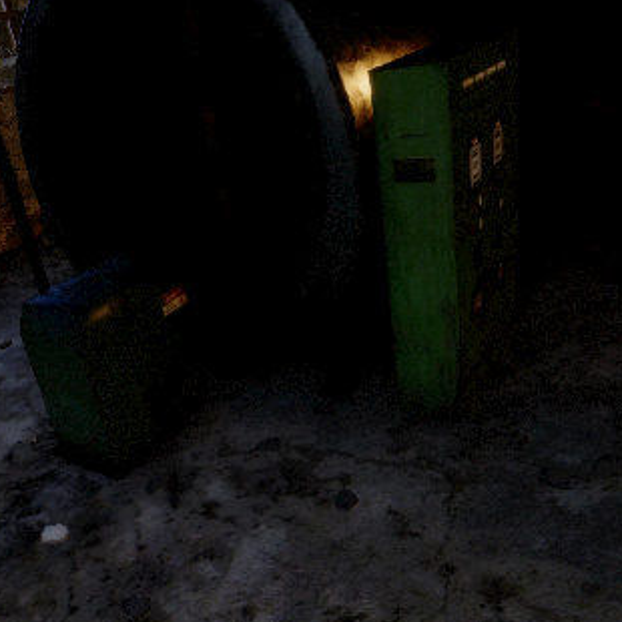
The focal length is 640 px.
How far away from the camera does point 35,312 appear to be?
14.7 ft

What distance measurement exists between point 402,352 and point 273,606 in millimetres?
2056

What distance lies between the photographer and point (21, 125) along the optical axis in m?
5.84

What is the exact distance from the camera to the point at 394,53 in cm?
476

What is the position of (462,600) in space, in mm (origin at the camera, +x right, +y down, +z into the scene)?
(747, 1497, 3449)

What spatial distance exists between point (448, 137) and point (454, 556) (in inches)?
94.5

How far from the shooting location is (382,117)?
163 inches

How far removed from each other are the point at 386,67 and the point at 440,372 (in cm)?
207

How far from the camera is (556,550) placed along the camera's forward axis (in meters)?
3.71

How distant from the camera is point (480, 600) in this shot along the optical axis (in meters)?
3.44

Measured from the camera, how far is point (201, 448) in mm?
4880

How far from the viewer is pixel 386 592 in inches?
139

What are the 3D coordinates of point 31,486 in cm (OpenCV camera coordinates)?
(-218, 136, 464)

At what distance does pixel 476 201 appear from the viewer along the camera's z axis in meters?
4.52

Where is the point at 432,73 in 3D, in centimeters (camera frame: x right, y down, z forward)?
(65, -135, 389)

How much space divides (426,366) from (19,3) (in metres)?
32.8
